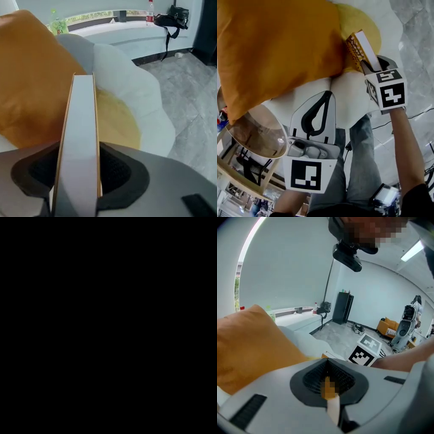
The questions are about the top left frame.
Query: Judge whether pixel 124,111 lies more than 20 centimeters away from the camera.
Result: yes
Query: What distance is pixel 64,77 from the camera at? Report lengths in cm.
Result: 23.3
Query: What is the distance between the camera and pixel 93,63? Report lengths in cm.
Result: 40.2
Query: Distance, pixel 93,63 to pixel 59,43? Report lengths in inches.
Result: 7.6
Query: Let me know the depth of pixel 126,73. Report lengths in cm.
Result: 40.8
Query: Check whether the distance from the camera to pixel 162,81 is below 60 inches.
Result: yes
